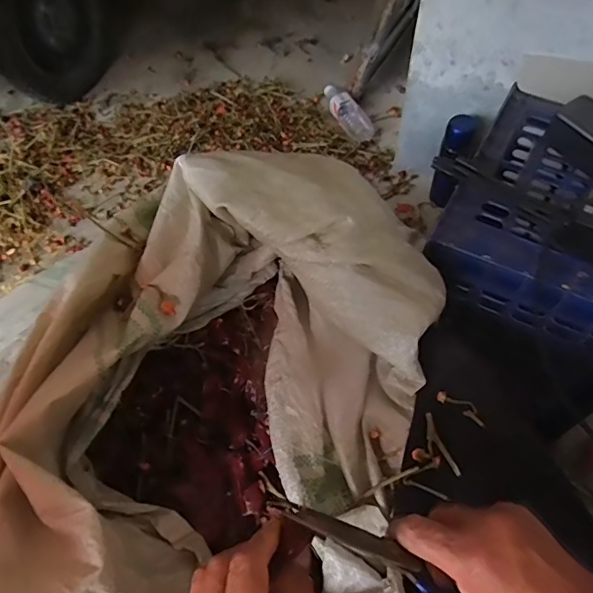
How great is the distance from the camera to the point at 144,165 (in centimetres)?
127.2

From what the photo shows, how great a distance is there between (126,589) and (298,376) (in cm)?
22.8

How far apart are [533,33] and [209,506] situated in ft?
3.22

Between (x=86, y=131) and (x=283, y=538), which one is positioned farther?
(x=86, y=131)

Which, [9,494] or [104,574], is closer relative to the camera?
[104,574]

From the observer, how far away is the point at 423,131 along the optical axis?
3.585 ft

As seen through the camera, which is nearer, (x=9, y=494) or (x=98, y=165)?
(x=9, y=494)

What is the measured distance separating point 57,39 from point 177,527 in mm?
1359

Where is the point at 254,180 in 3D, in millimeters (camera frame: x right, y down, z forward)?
(-40, -109, 455)

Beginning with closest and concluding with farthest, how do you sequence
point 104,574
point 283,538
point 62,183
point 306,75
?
point 283,538, point 104,574, point 62,183, point 306,75

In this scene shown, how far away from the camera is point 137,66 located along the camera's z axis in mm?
1527

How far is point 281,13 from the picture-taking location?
68.77 inches

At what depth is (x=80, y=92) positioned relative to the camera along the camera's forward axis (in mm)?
1438

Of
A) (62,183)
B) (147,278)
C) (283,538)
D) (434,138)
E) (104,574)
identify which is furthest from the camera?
(62,183)

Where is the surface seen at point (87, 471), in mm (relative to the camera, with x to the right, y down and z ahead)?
(-217, 182, 502)

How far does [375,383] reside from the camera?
485 millimetres

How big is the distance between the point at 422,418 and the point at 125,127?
4.068ft

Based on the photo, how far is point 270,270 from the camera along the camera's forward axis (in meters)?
0.55

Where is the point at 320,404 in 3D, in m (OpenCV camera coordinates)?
(0.024, 0.107, 0.479)

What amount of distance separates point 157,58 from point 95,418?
55.30 inches

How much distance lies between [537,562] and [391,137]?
1166 mm

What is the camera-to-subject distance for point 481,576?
0.29 metres

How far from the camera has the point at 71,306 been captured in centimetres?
46.9
